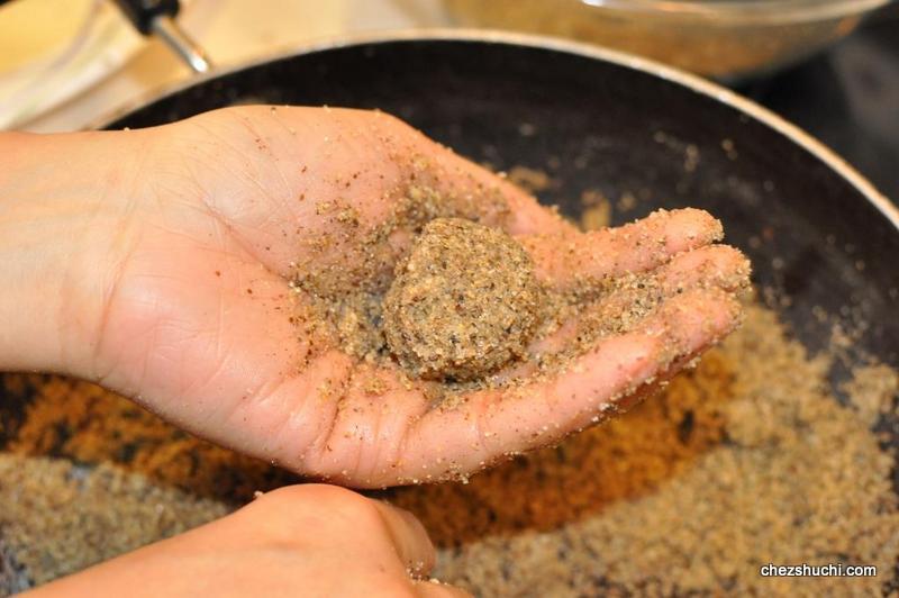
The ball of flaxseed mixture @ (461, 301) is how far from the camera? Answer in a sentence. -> In this image, the depth of the ball of flaxseed mixture @ (461, 301) is roughly 31.3 centimeters.
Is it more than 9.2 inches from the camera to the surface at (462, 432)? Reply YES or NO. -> YES
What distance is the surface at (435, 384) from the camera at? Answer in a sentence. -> The surface at (435, 384) appears at a camera distance of 32.0 centimeters.
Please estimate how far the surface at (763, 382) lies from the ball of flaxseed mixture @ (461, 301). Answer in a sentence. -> The actual distance between the surface at (763, 382) and the ball of flaxseed mixture @ (461, 301) is close to 12.0 centimeters.
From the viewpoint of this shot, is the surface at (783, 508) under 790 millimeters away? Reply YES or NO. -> YES
